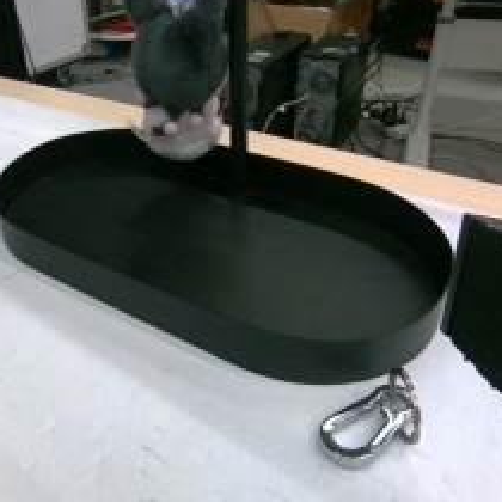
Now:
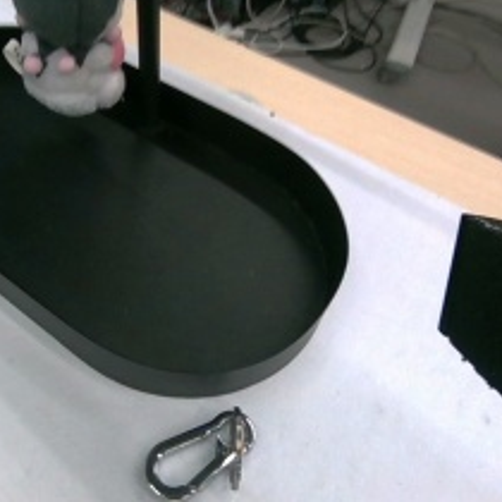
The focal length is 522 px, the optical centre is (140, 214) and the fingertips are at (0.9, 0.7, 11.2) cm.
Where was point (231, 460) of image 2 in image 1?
[401, 421]
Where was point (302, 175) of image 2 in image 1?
[390, 207]
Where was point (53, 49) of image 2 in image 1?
[181, 112]
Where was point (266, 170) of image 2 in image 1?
[351, 212]
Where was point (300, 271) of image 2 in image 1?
[406, 280]
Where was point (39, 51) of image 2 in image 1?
[170, 117]
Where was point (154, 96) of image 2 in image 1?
[243, 164]
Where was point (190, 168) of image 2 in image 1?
[283, 217]
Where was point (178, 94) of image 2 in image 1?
[265, 160]
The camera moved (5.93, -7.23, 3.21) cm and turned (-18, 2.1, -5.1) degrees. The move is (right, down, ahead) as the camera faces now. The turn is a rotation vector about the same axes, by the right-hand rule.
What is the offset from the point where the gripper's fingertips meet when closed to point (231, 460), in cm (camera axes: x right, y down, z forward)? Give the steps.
In image 1: (401, 421)
Lens distortion: small
Without the rotation = (401, 421) rotated by (18, -2.1, 5.1) degrees = (349, 265)
Shift in y = 265 - 460 = -195 px
Pixels from centre = 265 - 214 = 51 px
Depth = (focal length * move down - pixels from centre * move ahead) / shift = (522 * (-7.23) - 51 * 3.21) / (-195) = (-3774.06 - 163.71) / (-195) = -3937.77 / (-195) = 20.2 cm
Right of the camera = (x - centre x) * depth / focal length = (231 - 140) * 20.2 / 522 = 3.5 cm
Down from the camera = (y - centre y) * depth / focal length = (460 - 214) * 20.2 / 522 = 9.5 cm
Offset = (right, down, depth) - fingertips = (3.5, 9.5, 20.2) - (0.9, 0.7, 11.2) = (2.6, 8.8, 9.0) cm
Between the fingers? no
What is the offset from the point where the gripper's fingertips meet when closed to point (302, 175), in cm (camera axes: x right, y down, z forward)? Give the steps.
In image 1: (390, 207)
Lens distortion: small
Without the rotation = (390, 207) rotated by (18, -2.1, 5.1) degrees = (385, 61)
Shift in y = 61 - 175 = -114 px
Pixels from centre = 61 - 214 = -153 px
Depth = (focal length * move down - pixels from centre * move ahead) / shift = (522 * (-7.23) - (-153) * 3.21) / (-114) = (-3774.06 - (-491.13)) / (-114) = -3282.93 / (-114) = 28.8 cm
Right of the camera = (x - centre x) * depth / focal length = (302 - 140) * 28.8 / 522 = 8.9 cm
Down from the camera = (y - centre y) * depth / focal length = (175 - 214) * 28.8 / 522 = -2.2 cm
Offset = (right, down, depth) - fingertips = (8.9, -2.2, 28.8) - (0.9, 0.7, 11.2) = (8.0, -2.9, 17.6) cm
Between the fingers? no
